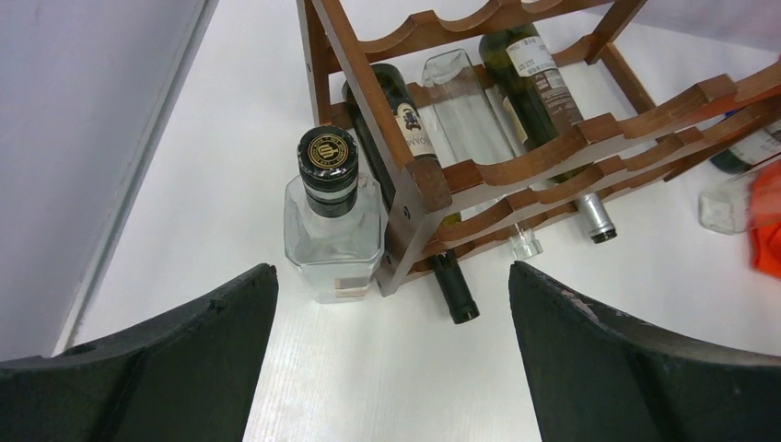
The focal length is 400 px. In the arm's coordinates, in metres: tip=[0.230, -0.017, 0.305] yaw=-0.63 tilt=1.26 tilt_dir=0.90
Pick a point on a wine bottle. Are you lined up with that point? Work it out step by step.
Wine bottle: at (462, 306)
Going straight down, the gripper lands at: (363, 340)
Gap right in the image ≈ 0.100 m
Gap up in the image ≈ 0.029 m
Image right, in the arm's axes = (cos(yaw), sin(yaw)) = (cos(-0.63), sin(-0.63)) = (0.808, -0.589)
Image up, in the arm's axes = (-sin(yaw), cos(yaw)) = (0.589, 0.808)
Move = gap right × image right + gap up × image up = 0.100 × (0.808, -0.589) + 0.029 × (0.589, 0.808) = (0.098, -0.035) m
New position = tip + move = (0.230, -0.017) + (0.098, -0.035) = (0.328, -0.052) m
Distance to move = √(0.098² + (-0.035)²) = 0.104 m
Lined up (within 0.02 m)? 0.104 ≥ 0.02, so no
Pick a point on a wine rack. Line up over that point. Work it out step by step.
Wine rack: at (437, 191)
Going straight down, the gripper lands at: (363, 340)
Gap right in the image ≈ 0.027 m
Gap up in the image ≈ 0.048 m
Image right, in the arm's axes = (cos(yaw), sin(yaw)) = (cos(-0.63), sin(-0.63)) = (0.808, -0.589)
Image up, in the arm's axes = (-sin(yaw), cos(yaw)) = (0.589, 0.808)
Move = gap right × image right + gap up × image up = 0.027 × (0.808, -0.589) + 0.048 × (0.589, 0.808) = (0.050, 0.023) m
New position = tip + move = (0.230, -0.017) + (0.050, 0.023) = (0.280, 0.006) m
Distance to move = √(0.050² + 0.023²) = 0.055 m
Lined up before moving (within 0.02 m)? 0.055 ≥ 0.02, so no
